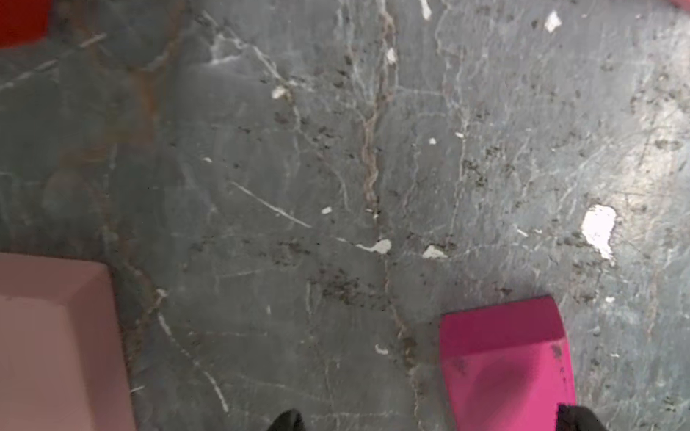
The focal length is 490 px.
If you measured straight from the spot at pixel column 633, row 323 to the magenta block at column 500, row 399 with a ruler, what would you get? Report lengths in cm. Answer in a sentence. The Euclidean distance from the spot at pixel column 633, row 323 to the magenta block at column 500, row 399 measures 3.8 cm.
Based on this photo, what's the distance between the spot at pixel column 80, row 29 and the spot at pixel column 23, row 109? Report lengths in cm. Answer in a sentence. The spot at pixel column 80, row 29 and the spot at pixel column 23, row 109 sit about 2.4 cm from each other.
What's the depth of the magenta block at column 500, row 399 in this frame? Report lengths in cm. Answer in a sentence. Relative to the camera, the magenta block at column 500, row 399 sits at a depth of 11.1 cm.
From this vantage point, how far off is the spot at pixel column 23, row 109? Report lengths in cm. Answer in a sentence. In this image, the depth of the spot at pixel column 23, row 109 is roughly 12.2 cm.
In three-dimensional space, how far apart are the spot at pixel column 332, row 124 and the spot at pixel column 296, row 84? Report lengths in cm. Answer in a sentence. From the spot at pixel column 332, row 124 to the spot at pixel column 296, row 84 it is 1.1 cm.
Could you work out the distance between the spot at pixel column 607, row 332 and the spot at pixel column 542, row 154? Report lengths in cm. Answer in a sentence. Going straight from the spot at pixel column 607, row 332 to the spot at pixel column 542, row 154 covers 4.8 cm.
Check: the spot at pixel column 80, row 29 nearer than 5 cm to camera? no
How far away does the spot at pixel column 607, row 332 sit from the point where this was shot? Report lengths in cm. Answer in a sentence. The spot at pixel column 607, row 332 appears at a camera distance of 11.5 cm.
